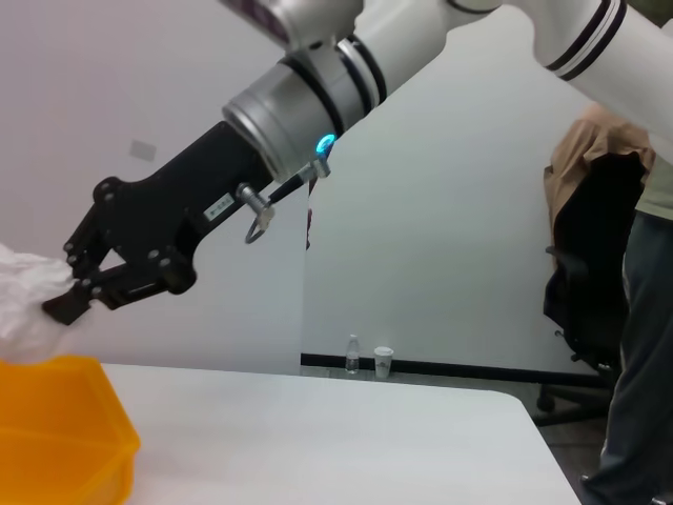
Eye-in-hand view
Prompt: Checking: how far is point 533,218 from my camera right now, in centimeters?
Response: 256.3

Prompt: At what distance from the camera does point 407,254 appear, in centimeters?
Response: 259.4

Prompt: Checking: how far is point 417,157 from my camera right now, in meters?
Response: 2.498

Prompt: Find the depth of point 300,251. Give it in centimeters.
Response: 79.7

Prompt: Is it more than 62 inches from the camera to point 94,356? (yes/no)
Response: No

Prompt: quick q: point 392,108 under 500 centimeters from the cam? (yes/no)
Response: Yes

